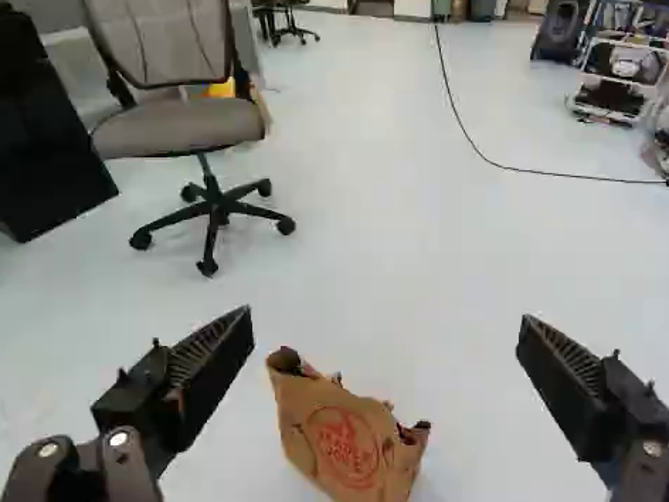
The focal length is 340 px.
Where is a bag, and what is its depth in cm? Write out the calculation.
Pixel: (343, 444)
Edges: (277, 410), (413, 484)
Apparent size = √((413 - 277)² + (484 - 410)²) = 155 px
Physical size ≈ 32.3 cm
Depth = focal length · physical size / apparent size = 340 · 32.3 / 155 = 70.9 cm
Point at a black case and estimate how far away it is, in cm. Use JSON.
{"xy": [2, 118], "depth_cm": 120.4}
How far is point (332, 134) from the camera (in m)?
2.47
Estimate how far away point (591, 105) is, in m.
2.82
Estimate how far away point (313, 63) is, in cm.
402.8
